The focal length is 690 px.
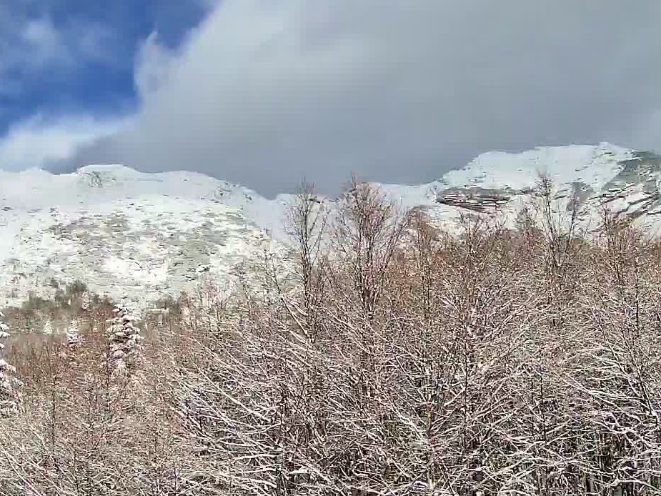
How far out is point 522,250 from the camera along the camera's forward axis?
30.1 metres

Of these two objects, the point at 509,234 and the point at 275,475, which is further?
the point at 509,234

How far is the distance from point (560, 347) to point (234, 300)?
19514 mm

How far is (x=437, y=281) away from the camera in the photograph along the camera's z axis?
2043 cm

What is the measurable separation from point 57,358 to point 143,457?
11.4 meters

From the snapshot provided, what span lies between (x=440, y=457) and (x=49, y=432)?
1109 cm

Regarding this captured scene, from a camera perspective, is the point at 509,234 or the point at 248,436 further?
the point at 509,234

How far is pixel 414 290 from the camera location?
69.6 ft

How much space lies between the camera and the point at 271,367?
20112 millimetres

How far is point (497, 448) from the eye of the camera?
16.9 m

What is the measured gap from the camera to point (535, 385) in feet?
58.4

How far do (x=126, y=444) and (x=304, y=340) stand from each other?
5.43 meters

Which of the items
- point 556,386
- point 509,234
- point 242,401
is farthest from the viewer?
point 509,234

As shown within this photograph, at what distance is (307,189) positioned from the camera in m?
28.7

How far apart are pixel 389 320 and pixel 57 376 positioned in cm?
1061

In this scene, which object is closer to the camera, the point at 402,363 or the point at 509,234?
the point at 402,363

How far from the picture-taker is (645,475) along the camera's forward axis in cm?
1676

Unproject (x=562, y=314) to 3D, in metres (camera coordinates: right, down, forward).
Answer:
(7.32, 2.10, 21.11)

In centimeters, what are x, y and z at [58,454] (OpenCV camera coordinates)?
(-718, 550, 1897)

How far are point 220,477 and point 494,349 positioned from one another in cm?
722

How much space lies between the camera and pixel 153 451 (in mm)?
18232

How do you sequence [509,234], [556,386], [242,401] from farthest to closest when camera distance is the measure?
[509,234] > [242,401] > [556,386]

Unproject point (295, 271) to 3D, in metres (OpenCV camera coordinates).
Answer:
(-1.36, 0.97, 28.16)
